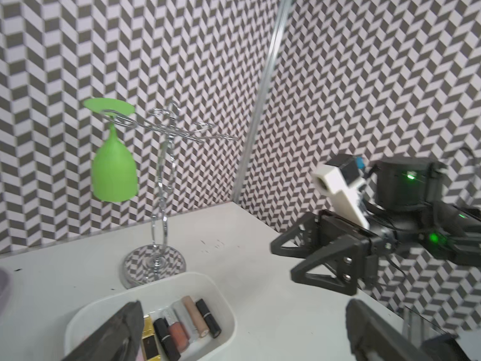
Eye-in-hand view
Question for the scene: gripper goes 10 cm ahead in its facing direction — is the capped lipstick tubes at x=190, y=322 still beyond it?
Yes

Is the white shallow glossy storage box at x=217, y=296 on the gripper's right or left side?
left

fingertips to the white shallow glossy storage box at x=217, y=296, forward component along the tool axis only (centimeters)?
23.1

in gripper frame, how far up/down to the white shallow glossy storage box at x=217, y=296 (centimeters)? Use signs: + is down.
29.8

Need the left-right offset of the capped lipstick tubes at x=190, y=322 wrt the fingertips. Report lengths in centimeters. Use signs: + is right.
-8.4

